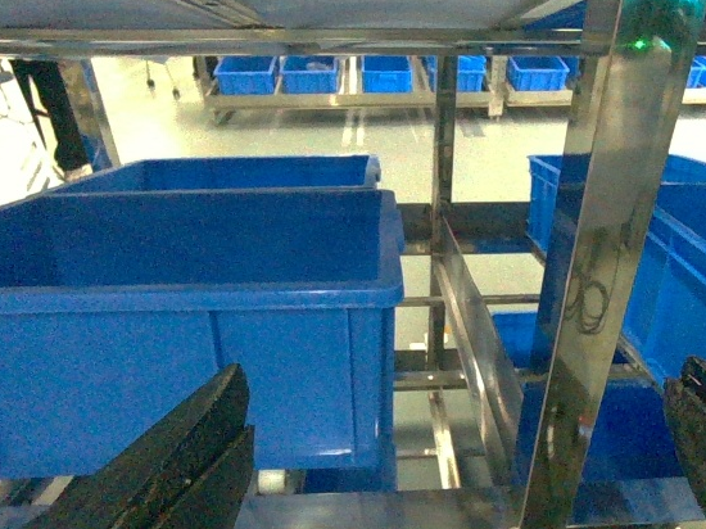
### Determine how far the end effector tips are from the blue crate seen at [112, 317]. (Unit: cm) Digits only.
36.1

